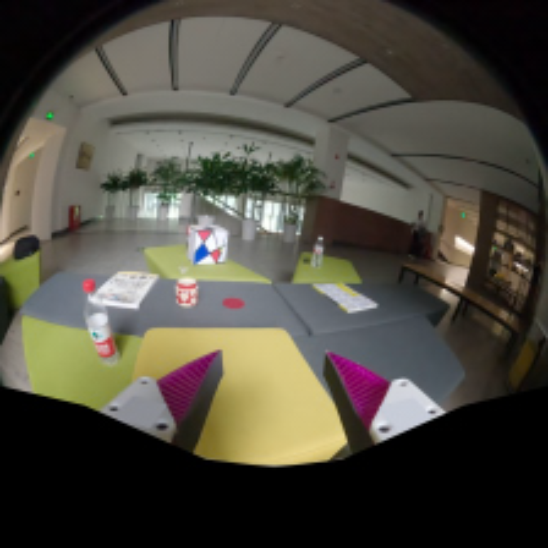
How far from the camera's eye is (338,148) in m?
4.29

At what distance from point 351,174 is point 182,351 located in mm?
9581

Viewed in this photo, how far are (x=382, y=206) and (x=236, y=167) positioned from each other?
25.343 ft

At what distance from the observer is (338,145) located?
427.2cm

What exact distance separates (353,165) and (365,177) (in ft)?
6.69

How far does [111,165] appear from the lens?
4660 mm

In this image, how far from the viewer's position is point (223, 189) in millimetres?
3637

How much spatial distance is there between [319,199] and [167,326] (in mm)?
4686

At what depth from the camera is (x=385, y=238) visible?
6.02m

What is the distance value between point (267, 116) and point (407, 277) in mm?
4789

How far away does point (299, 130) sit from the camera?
188.83 inches

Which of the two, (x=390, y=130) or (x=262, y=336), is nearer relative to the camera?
(x=262, y=336)

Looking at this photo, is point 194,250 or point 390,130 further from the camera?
point 390,130

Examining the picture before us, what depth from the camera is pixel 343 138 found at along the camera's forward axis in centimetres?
424.1

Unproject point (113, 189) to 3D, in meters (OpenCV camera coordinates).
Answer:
(-4.797, -2.500, 4.619)

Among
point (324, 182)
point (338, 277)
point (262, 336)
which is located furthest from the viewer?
point (324, 182)

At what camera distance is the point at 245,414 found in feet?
1.15

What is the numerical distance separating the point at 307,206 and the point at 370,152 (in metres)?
2.87

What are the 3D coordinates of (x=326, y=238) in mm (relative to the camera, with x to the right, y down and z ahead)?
(1279, -852, 5098)

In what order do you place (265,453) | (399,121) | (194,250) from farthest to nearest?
(399,121)
(194,250)
(265,453)

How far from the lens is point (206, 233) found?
117.8 centimetres

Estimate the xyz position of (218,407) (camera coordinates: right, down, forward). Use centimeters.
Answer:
(-11.1, 26.8, 35.6)

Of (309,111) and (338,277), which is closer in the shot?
(338,277)
